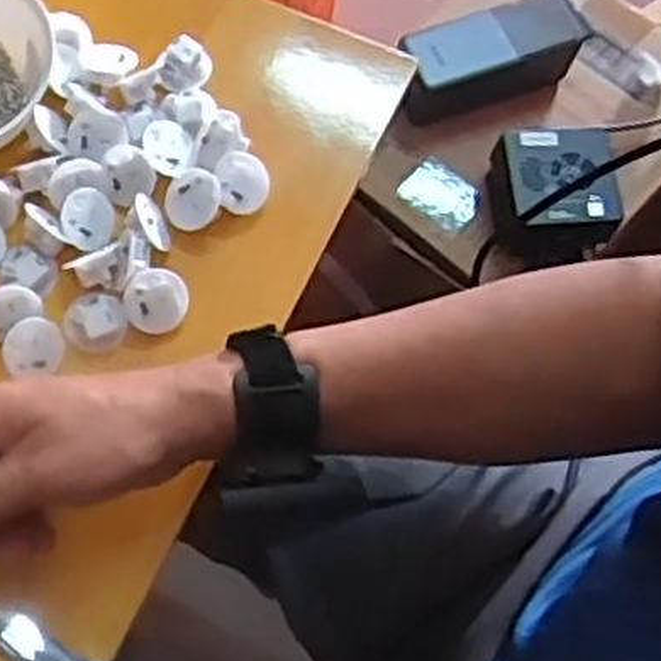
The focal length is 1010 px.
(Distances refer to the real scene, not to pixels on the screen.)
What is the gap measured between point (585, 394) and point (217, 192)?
0.21 metres

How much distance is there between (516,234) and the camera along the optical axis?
0.74 metres

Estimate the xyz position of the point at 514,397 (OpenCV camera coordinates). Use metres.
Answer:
(0.076, 0.028, 0.452)

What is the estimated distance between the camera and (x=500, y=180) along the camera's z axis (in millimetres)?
730

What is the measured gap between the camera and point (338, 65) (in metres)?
0.61

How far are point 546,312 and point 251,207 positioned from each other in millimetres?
171

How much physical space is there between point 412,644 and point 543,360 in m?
0.23

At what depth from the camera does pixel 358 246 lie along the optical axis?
876mm

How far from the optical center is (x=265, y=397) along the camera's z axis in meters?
0.44

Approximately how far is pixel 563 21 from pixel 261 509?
1.598ft

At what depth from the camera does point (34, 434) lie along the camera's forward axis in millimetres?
412

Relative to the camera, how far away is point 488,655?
21.15 inches

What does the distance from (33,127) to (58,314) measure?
10.6cm

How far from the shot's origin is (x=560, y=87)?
80.3 centimetres

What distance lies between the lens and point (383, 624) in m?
0.61

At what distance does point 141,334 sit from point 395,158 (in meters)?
0.33

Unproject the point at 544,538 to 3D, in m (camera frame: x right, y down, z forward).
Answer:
(0.112, 0.111, 0.575)

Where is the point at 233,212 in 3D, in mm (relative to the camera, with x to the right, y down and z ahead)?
(-53, -64, 540)
